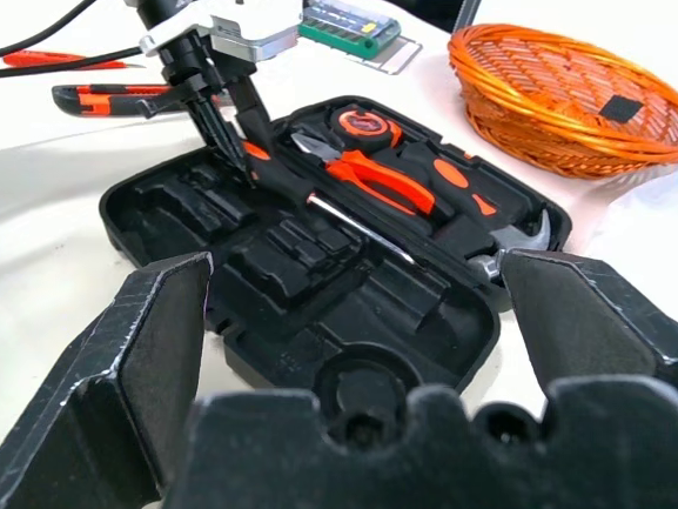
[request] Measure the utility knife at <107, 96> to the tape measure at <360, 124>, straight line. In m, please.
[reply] That's roughly 0.222 meters.
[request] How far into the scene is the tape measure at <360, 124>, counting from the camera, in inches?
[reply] I'd say 16.0 inches.
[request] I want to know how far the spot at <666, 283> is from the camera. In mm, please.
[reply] 386 millimeters from the camera.
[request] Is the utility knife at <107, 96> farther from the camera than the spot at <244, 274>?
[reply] yes
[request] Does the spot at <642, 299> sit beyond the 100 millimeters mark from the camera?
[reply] no
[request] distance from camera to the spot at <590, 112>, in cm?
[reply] Looks like 52.3 centimeters.
